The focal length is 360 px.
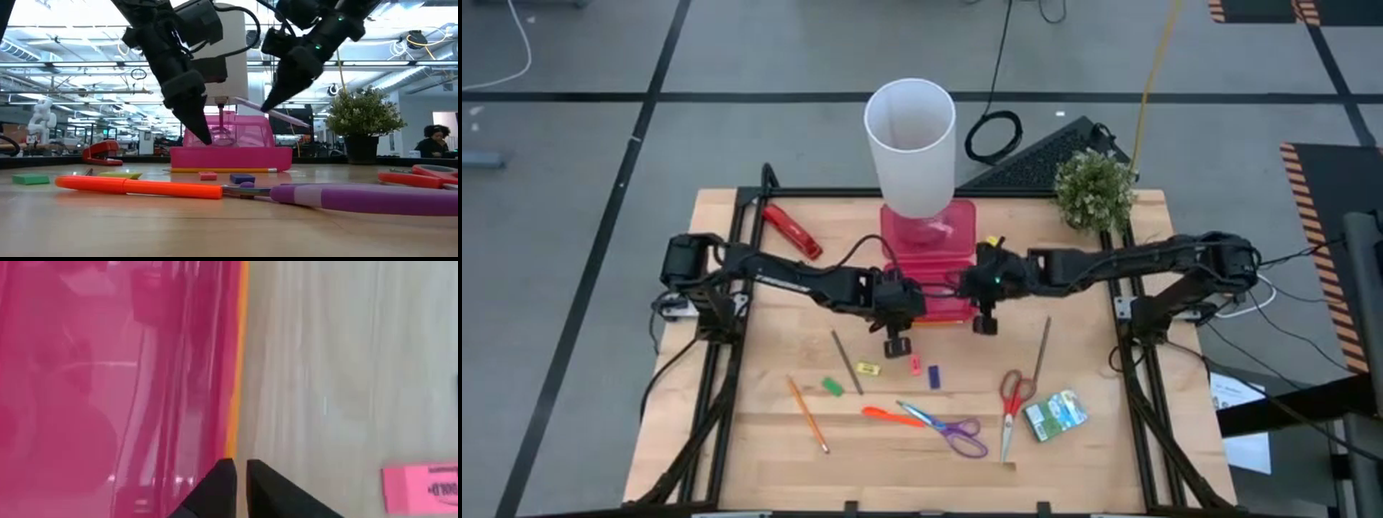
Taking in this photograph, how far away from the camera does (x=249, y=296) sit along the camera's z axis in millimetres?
171

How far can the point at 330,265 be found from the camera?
0.17 m

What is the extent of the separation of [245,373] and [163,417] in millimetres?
41

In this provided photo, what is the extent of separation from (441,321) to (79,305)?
163 millimetres

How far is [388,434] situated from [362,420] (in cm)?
1.3

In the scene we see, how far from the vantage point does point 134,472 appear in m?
0.15

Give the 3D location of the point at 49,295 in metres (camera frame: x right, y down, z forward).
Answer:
(-0.082, -0.043, 0.164)

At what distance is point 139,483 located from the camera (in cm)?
14.9

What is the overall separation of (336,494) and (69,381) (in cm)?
12.5

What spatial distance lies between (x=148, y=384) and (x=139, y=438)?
0.02m

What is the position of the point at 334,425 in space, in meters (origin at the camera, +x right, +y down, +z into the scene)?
(0.045, 0.016, 0.159)

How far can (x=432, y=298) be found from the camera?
6.72 inches

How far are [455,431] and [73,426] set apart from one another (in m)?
0.16

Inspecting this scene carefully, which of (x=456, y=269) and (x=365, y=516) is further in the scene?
(x=456, y=269)

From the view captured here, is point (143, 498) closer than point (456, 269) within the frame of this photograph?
Yes

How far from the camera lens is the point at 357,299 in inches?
6.72

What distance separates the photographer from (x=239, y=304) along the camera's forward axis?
164 millimetres

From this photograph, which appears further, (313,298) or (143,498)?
(313,298)

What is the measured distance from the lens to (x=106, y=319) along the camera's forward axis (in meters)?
0.16

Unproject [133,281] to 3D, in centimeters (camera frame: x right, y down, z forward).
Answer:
(-4.4, -4.9, 16.7)

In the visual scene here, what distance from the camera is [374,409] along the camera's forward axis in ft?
0.53
